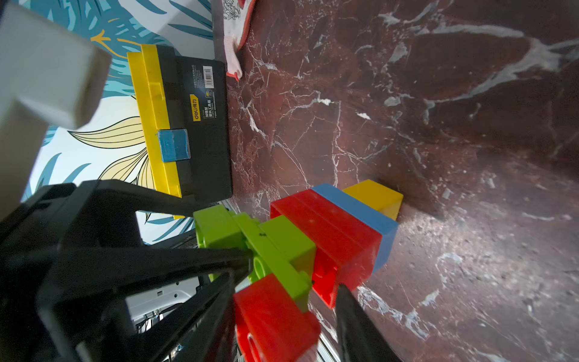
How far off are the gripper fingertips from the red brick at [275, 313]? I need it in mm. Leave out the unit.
18
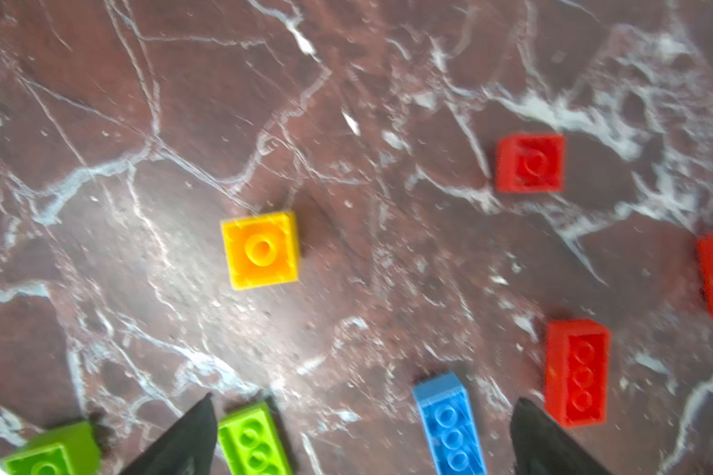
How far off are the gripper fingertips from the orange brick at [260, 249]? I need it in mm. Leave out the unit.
95
